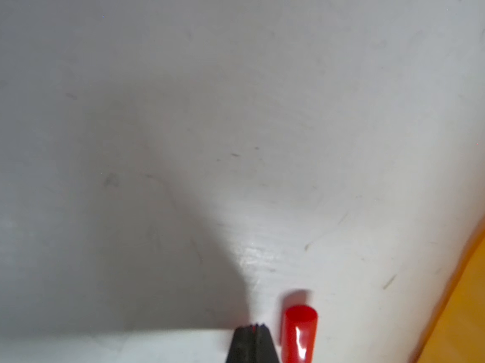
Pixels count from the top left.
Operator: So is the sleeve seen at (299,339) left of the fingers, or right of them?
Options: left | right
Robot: right
